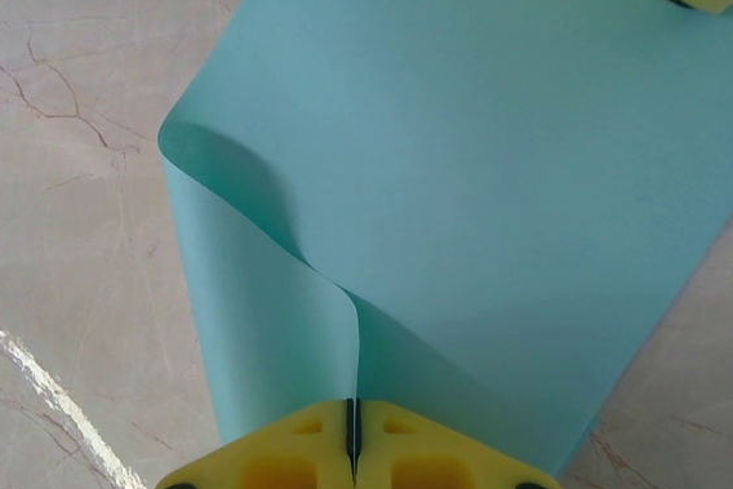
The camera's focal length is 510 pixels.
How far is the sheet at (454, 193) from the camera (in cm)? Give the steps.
Real size ~ 10.3 cm
Opposite edges: (163, 164), (727, 221)
Size in the image = sqrt((727 - 163)**2 + (221 - 164)**2) = 567 px
Distance from the camera = focal length * real size / size in the image = 510 * 10.3 / 567 = 9.3 cm
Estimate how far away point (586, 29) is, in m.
0.083
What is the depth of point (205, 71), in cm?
10.6
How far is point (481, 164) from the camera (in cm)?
8.8
